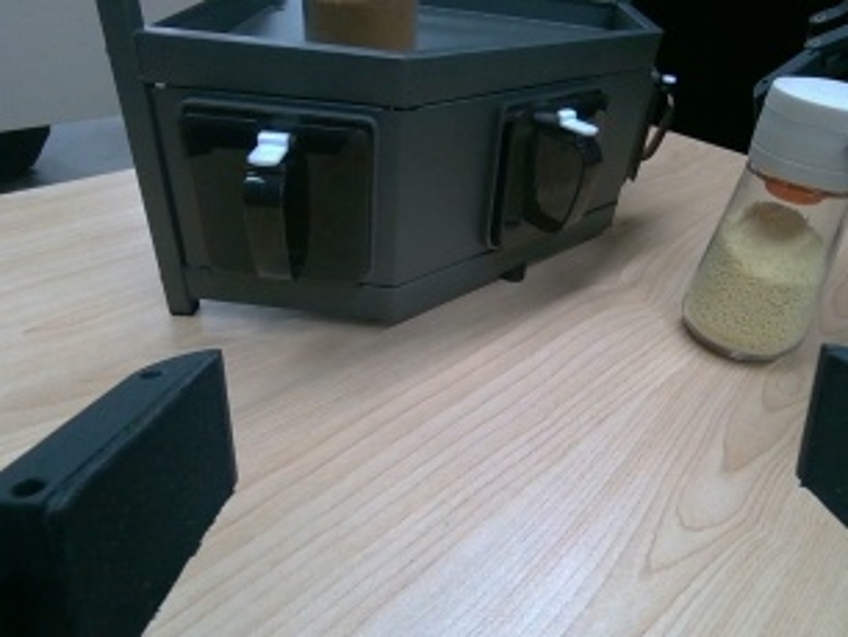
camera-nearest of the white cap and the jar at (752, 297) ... The white cap.
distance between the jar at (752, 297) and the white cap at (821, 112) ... 0.09 meters.
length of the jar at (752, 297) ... 0.14 meters.
